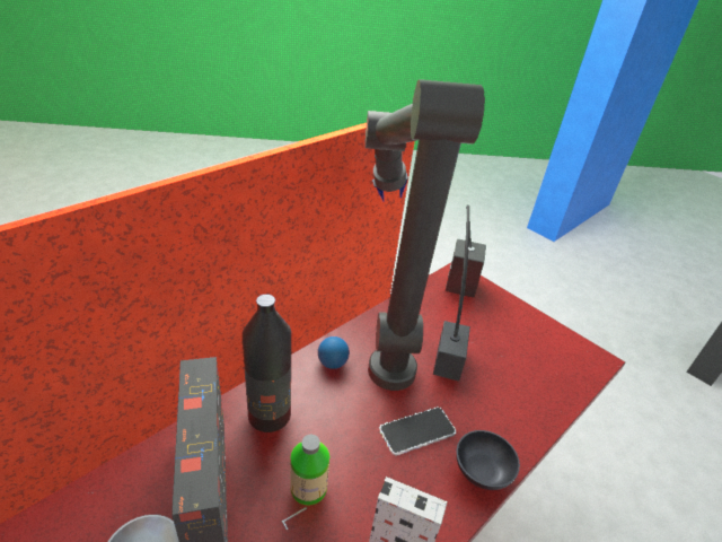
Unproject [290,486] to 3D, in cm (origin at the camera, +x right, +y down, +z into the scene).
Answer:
(-12.7, 38.8, 92.2)

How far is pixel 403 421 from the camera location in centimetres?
106.0

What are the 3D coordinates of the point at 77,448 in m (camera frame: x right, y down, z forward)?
(-0.663, 0.415, 1.191)

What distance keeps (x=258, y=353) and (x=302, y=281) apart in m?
0.601

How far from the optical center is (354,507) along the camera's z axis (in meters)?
0.914

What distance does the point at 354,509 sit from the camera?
911 millimetres

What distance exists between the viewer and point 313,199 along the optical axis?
133.4 cm

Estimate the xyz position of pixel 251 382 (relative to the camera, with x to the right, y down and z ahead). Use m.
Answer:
(-0.203, 0.205, 0.942)

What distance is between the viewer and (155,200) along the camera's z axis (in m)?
1.014

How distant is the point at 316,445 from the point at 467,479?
12.00 inches

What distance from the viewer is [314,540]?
2.832 feet

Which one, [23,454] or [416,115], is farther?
[23,454]

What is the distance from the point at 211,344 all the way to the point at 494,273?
189.7 cm

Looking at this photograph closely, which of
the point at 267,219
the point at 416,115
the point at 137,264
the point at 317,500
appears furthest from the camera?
the point at 267,219

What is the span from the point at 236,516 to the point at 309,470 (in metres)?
0.163

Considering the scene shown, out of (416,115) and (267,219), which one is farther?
(267,219)

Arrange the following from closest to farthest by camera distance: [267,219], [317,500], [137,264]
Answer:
[317,500] < [137,264] < [267,219]

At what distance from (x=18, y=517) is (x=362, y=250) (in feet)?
3.497

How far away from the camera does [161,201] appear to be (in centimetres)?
102.6

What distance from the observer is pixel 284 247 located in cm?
135.0

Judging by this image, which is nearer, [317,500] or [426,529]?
[426,529]

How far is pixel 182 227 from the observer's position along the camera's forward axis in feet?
3.579

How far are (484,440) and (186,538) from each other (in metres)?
0.577
